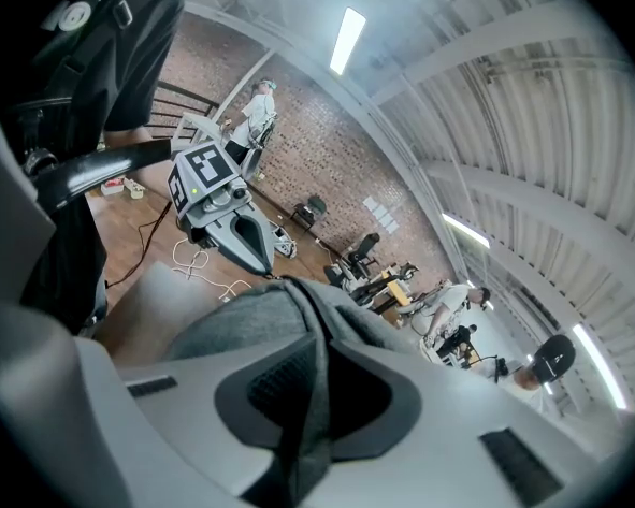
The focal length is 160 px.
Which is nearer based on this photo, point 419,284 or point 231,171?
point 231,171

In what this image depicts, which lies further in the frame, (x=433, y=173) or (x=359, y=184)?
(x=359, y=184)

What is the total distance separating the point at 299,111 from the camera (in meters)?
2.400

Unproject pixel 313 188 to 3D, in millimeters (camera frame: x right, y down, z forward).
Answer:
(-93, -1342, 3188)

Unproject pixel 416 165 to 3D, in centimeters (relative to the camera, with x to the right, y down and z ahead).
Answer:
(186.2, -167.5, 256.1)

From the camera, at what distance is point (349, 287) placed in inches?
69.10

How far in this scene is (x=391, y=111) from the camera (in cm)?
223.0

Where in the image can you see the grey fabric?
(302, 432)

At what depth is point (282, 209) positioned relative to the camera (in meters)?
3.314

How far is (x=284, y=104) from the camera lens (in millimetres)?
2310

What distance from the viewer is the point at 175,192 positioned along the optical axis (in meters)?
0.173

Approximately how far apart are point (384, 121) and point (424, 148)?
37.04 inches

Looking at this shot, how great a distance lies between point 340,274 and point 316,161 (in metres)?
2.324

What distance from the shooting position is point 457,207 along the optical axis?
110.57 inches

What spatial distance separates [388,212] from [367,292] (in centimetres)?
261.6

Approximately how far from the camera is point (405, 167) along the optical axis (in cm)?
290.2

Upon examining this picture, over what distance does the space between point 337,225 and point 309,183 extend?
1.114 metres

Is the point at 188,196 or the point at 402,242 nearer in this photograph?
the point at 188,196
